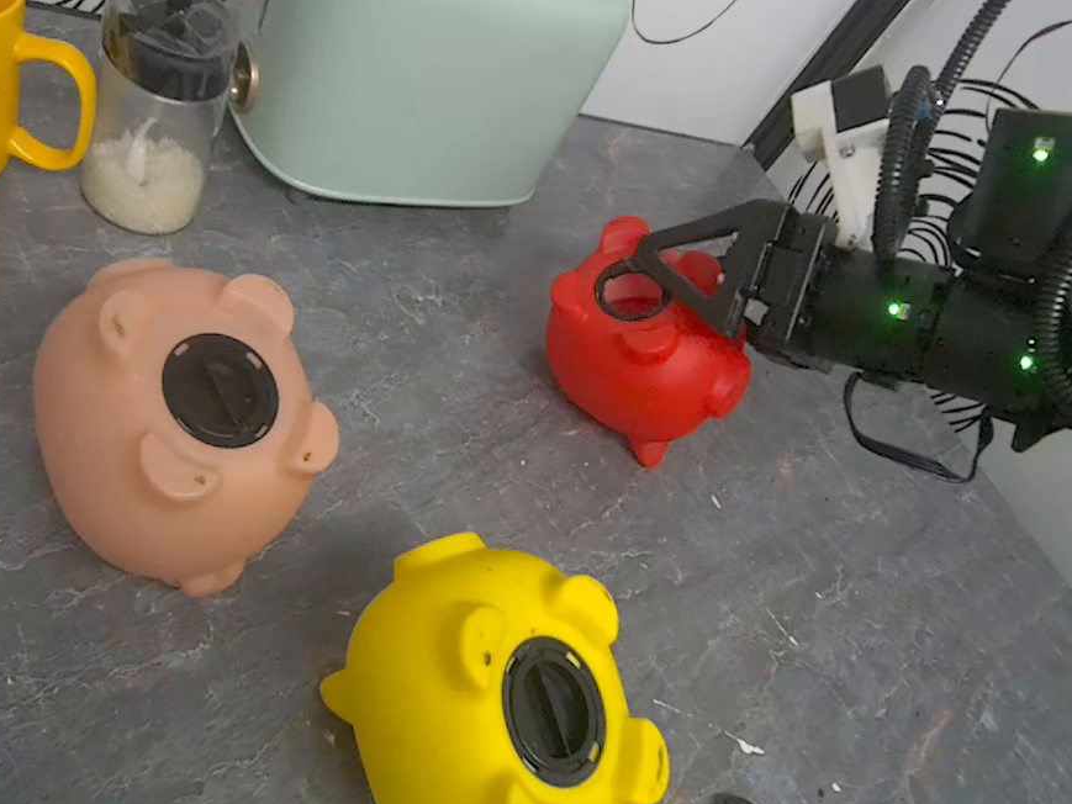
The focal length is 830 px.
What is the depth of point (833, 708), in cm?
47.2
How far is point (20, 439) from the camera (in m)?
0.362
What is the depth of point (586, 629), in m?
0.304
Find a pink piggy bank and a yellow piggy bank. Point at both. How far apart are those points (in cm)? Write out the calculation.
Pink piggy bank: pixel (189, 437), depth ≈ 28.9 cm
Yellow piggy bank: pixel (510, 756), depth ≈ 26.8 cm
Offset in the image plane ≈ 14.5 cm
Depth offset = 28.9 - 26.8 = 2.1 cm
Straight-line distance = √(offset in the image plane² + depth offset²) = √(14.5² + 2.1²) = 14.7 cm
